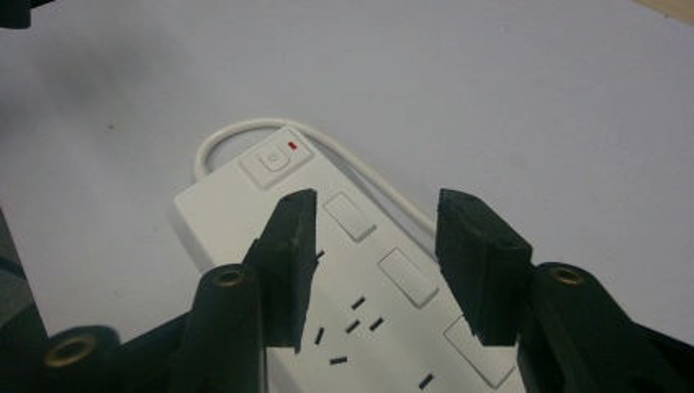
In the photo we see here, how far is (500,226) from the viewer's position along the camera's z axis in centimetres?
8.0

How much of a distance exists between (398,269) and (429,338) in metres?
0.03

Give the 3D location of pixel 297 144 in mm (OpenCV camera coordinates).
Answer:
(-29, -30, 211)

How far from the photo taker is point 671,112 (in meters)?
0.25

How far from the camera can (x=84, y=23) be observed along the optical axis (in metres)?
0.32

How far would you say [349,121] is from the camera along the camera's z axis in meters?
0.25

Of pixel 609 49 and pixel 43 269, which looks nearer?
pixel 43 269

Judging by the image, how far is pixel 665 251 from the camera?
0.20 metres

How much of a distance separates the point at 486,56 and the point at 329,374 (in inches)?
10.19

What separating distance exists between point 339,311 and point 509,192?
0.432ft

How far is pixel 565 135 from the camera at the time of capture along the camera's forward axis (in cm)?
24.2

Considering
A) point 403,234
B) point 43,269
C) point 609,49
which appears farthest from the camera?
point 609,49

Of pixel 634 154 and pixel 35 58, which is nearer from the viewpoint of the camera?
pixel 634 154

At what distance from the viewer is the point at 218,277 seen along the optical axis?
0.07 m

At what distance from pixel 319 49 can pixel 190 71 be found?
0.347 feet

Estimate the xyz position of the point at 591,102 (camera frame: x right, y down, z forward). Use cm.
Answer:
(17.8, -6.8, 25.6)

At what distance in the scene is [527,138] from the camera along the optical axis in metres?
0.24

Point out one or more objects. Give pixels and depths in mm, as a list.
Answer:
- switch [277,158]: 206 mm
